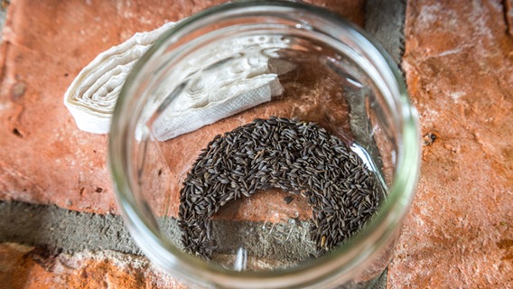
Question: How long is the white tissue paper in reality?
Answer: 8.5 centimetres.

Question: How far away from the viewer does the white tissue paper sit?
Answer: 33.9 centimetres.

